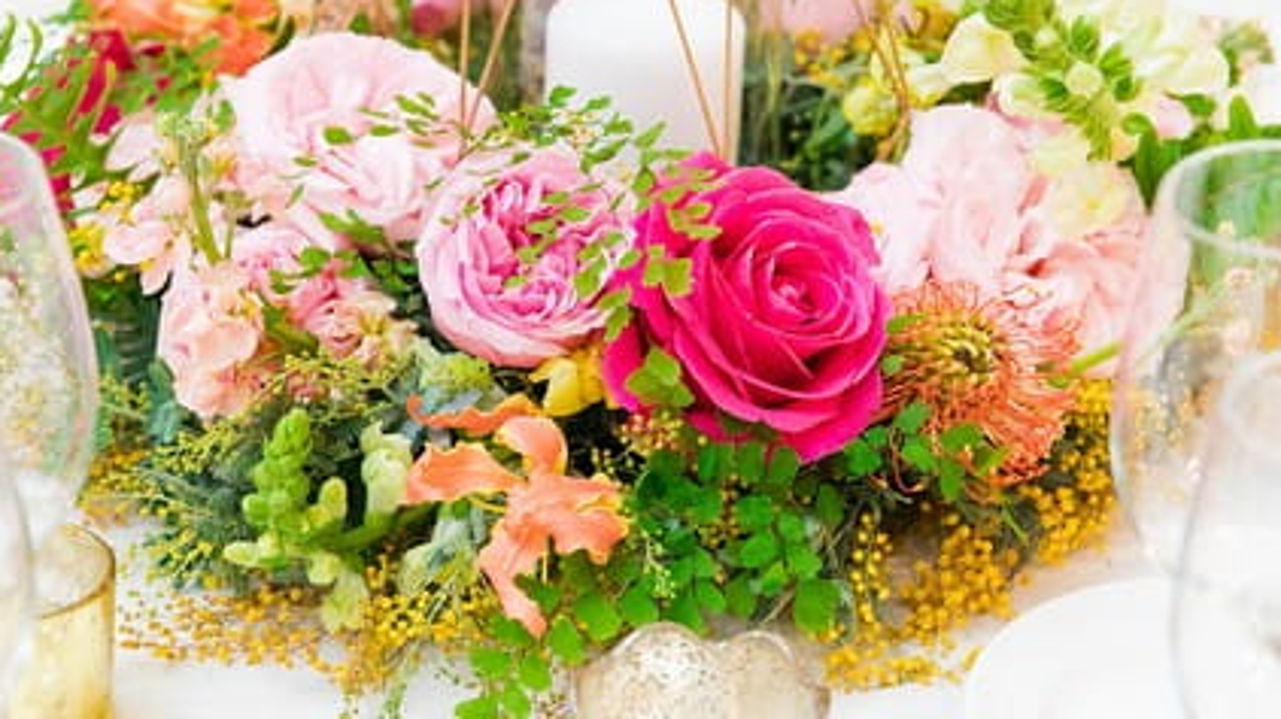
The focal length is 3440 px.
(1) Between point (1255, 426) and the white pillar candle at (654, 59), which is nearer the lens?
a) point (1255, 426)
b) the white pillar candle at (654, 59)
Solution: a)
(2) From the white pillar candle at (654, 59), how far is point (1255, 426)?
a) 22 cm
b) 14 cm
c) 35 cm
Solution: c)
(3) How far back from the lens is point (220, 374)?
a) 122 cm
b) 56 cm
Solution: a)
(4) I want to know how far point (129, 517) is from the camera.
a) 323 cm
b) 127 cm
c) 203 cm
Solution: b)
